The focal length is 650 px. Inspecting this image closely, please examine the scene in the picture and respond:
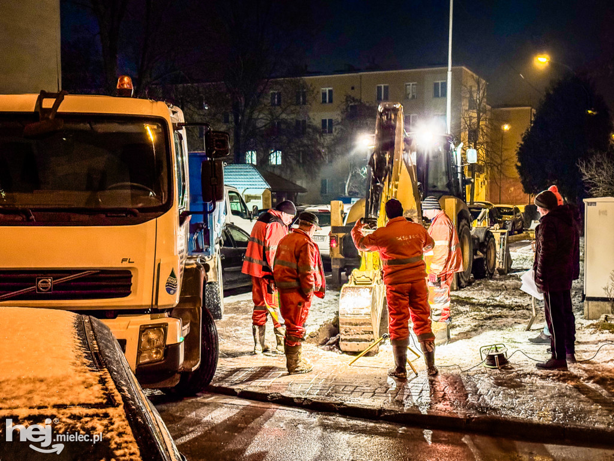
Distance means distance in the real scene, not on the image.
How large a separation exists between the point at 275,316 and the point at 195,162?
105 inches

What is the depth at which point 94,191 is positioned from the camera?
5.25 metres

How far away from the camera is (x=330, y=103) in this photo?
2325 inches

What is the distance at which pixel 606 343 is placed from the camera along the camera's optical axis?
788 centimetres

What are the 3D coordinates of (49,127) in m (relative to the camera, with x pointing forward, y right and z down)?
(5.27, -2.08, -0.83)

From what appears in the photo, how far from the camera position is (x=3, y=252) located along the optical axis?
4.88m

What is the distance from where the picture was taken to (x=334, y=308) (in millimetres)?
11961

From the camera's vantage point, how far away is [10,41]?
9438mm

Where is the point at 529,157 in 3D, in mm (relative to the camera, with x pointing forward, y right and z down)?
(49688, 16889, -5538)

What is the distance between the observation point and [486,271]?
52.0 feet

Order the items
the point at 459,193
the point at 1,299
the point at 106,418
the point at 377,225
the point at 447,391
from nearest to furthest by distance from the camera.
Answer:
the point at 106,418
the point at 1,299
the point at 447,391
the point at 377,225
the point at 459,193

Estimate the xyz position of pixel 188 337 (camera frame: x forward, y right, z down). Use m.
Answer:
(5.72, -1.04, 0.93)

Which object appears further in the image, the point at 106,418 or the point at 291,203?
the point at 291,203

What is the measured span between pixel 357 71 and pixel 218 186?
5515 centimetres

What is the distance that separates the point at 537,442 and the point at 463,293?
26.8 ft

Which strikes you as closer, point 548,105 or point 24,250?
point 24,250

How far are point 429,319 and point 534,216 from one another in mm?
23364

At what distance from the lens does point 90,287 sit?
16.5ft

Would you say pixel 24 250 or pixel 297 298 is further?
pixel 297 298

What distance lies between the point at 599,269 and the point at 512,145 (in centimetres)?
6040

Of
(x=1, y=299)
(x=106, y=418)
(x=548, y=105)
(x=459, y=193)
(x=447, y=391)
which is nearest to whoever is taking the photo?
(x=106, y=418)

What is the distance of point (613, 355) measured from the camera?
7.27 meters

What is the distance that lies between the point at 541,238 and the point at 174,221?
4227 mm
